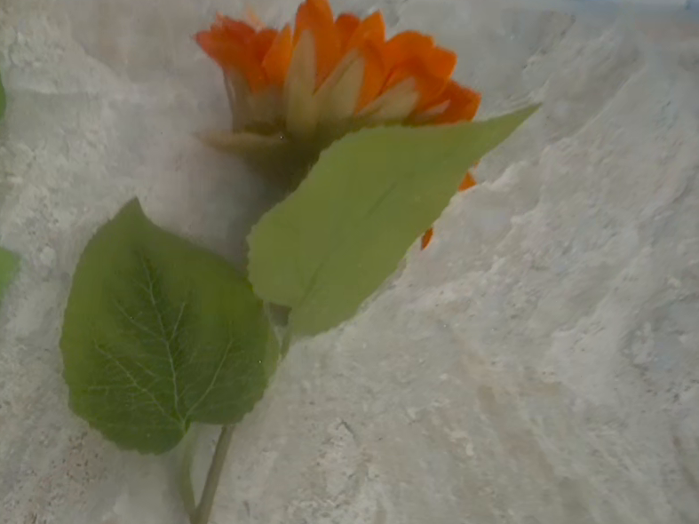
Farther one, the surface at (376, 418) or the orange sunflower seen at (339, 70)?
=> the surface at (376, 418)
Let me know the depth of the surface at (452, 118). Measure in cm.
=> 19.7 cm
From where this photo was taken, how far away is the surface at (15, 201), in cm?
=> 20.0 cm
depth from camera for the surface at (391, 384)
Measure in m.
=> 0.233 m
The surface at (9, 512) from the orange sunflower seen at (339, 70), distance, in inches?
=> 6.4 in
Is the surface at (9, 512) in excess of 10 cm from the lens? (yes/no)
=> yes
